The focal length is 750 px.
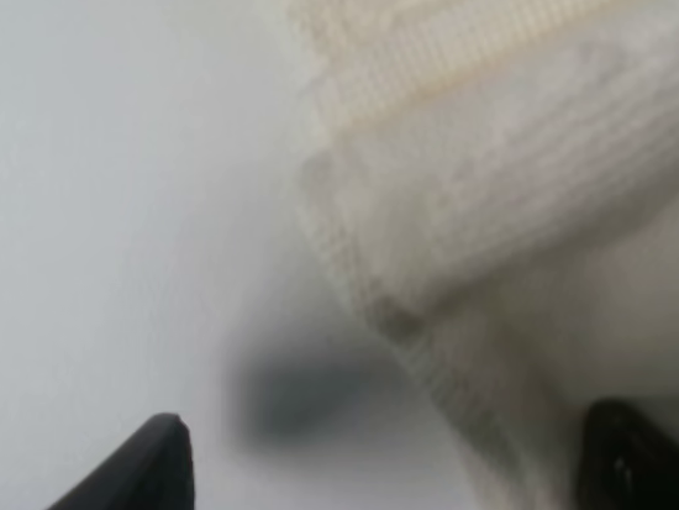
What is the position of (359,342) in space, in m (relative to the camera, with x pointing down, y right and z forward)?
(0.013, 0.003, 0.113)

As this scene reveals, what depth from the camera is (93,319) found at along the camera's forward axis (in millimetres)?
117

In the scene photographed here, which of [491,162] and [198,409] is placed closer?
[491,162]

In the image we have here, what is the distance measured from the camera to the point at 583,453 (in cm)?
11.0

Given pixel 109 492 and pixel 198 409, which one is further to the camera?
pixel 198 409

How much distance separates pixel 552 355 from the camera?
109mm

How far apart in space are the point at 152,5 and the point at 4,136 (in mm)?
30

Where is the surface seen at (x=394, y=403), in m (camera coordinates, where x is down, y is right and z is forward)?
(0.023, 0.009, 0.116)

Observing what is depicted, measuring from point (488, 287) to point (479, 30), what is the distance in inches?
1.36

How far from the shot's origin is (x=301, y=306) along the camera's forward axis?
112 millimetres

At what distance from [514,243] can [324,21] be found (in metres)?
0.04

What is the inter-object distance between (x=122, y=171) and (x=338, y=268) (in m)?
0.03

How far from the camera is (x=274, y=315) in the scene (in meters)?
0.11

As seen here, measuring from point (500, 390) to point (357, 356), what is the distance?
2.2 centimetres

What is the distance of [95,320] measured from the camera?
4.62 inches

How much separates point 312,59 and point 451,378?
4.9 centimetres

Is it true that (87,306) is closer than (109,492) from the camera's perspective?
No

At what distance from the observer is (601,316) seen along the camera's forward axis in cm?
10.6

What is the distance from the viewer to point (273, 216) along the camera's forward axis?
0.11 meters

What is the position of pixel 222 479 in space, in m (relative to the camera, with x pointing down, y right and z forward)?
(0.037, -0.019, 0.126)

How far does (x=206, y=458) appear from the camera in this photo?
0.409ft
